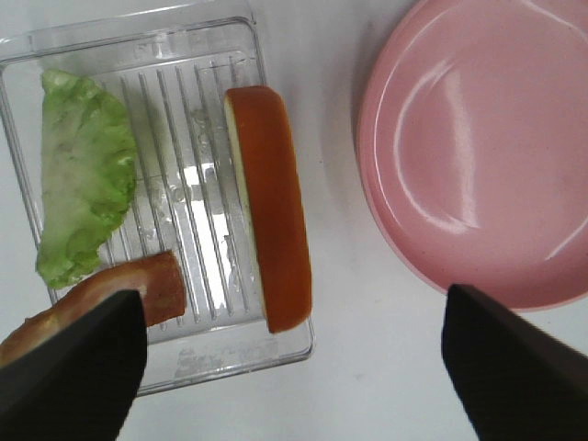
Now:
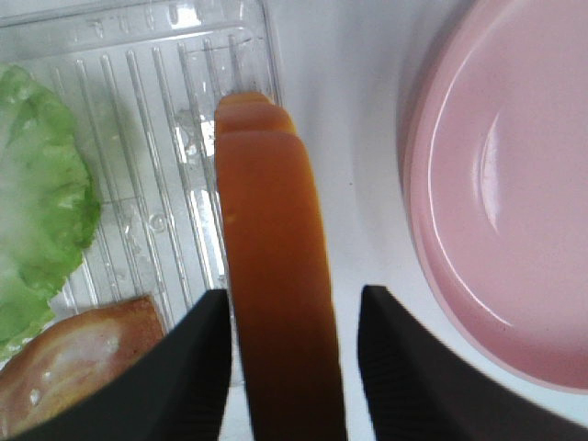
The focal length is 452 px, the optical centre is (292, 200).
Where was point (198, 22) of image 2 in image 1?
[208, 48]
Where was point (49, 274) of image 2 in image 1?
[111, 208]
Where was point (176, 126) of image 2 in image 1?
[192, 121]
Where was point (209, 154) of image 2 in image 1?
[216, 141]
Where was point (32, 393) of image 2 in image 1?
hidden
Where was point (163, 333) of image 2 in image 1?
[182, 280]
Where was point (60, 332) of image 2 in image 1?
[103, 278]
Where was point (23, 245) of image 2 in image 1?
[92, 191]
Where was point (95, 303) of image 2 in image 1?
[129, 258]
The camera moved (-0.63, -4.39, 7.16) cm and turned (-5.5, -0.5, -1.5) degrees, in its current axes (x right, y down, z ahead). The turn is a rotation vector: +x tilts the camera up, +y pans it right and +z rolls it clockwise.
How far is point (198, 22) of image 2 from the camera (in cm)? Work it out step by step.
Match in image 1: (208, 48)
Lens distortion: small
Without the rotation = (208, 48) rotated by (5.5, 0.5, 1.5) degrees = (214, -4)
Disparity in y = -4 − 22 = -26 px
Pixels from centre = -4 − 200 = -204 px
Depth = (focal length × move down − pixels from centre × move ahead) / disparity = (452 × (-4.39) − (-204) × 7.16) / (-26) = (-1984.28 − (-1460.64)) / (-26) = -523.64 / (-26) = 20.1 cm
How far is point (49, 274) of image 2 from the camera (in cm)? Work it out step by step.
Match in image 1: (111, 208)
Lens distortion: small
Without the rotation = (111, 208) rotated by (5.5, 0.5, 1.5) degrees = (115, 160)
Disparity in y = 160 − 274 = -114 px
Pixels from centre = 160 − 200 = -40 px
Depth = (focal length × move down − pixels from centre × move ahead) / disparity = (452 × (-4.39) − (-40) × 7.16) / (-114) = (-1984.28 − (-286.4)) / (-114) = -1697.88 / (-114) = 14.9 cm
